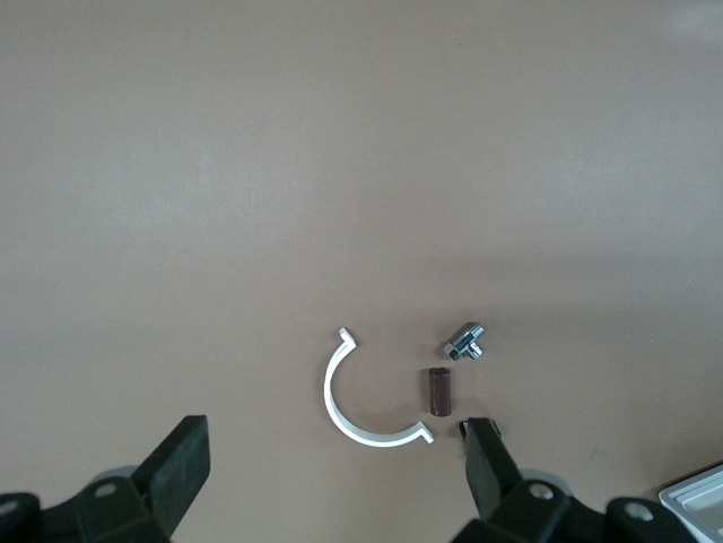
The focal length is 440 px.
Prompt: Report the depth value at the surface at (507, 276).
Response: 60.2 cm.

Prompt: Give a pixel on a white arc-shaped clip, and its distance along the optical axis in cm.
Response: (348, 428), 60.5 cm

Prompt: How far into the scene is the surface at (502, 453), counting from the camera?
Response: The depth is 12.6 cm.

Prompt: Find a metal fitting and give the pixel.
Response: (465, 342)

